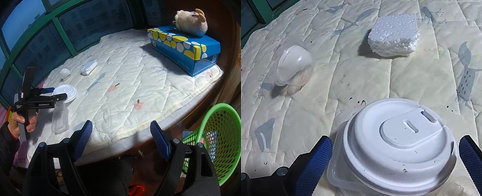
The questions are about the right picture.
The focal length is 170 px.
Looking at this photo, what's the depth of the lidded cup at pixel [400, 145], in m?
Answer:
The camera is 0.104 m from the lidded cup at pixel [400, 145].
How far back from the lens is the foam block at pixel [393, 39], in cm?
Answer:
Roughly 18.7 cm.
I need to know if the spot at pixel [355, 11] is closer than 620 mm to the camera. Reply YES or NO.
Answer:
YES
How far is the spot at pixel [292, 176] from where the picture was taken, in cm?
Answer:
The depth is 7.4 cm.
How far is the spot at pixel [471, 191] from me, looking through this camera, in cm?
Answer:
The spot at pixel [471, 191] sits about 10.8 cm away.
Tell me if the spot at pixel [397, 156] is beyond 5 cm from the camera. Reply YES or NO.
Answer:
YES
